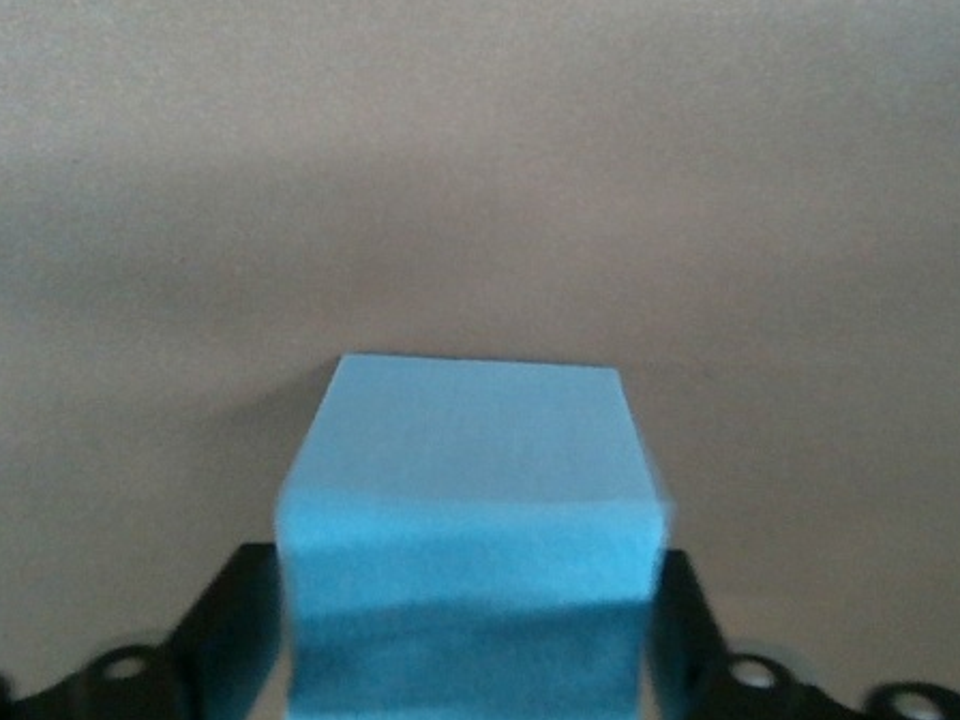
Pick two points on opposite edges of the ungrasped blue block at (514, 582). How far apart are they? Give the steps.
True size ≈ 5.9 cm
Edges: (286, 576), (652, 586)
Size in the image = √((652 − 286)² + (586 − 576)²) = 366 px
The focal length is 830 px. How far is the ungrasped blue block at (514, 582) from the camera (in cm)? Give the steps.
Distance from the camera = focal length × true size ÷ size in the image = 830 × 5.9 ÷ 366 = 13.4 cm
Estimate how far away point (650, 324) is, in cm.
17.0
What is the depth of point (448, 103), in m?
0.16
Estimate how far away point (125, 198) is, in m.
0.16
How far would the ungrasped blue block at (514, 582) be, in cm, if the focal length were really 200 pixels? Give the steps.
Distance from the camera = focal length × true size ÷ size in the image = 200 × 5.9 ÷ 366 = 3.2 cm
